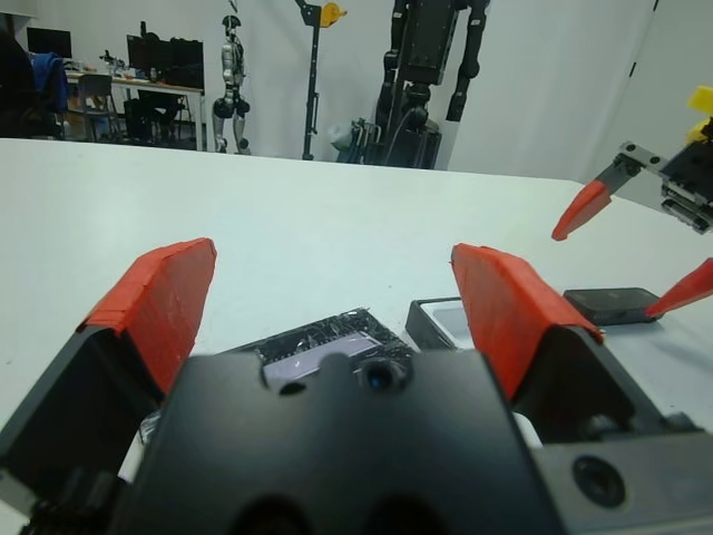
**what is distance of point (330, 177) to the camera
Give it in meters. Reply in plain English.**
0.54 meters, roughly.

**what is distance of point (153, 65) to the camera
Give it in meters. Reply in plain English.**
2.01 meters, roughly.

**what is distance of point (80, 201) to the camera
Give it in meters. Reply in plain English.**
0.32 meters, roughly.

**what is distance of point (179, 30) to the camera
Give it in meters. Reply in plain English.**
2.01 meters, roughly.

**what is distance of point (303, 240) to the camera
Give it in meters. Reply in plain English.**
0.31 meters, roughly.

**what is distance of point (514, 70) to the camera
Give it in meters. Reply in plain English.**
1.93 meters, roughly.

